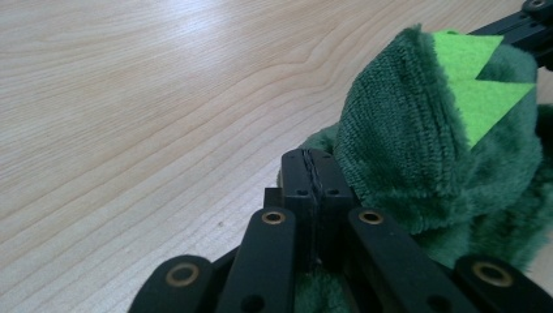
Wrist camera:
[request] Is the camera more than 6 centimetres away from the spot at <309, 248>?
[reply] Yep
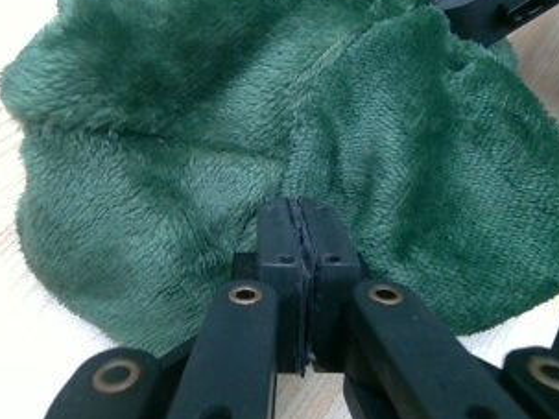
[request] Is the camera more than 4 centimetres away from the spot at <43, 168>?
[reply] Yep
